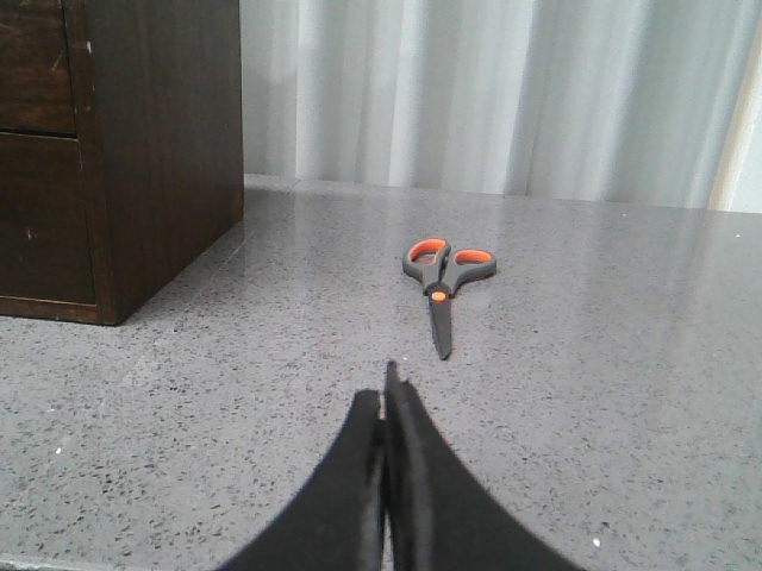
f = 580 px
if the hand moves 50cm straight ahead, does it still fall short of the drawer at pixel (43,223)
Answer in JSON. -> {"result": false}
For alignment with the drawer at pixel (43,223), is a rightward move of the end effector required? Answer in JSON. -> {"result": false}
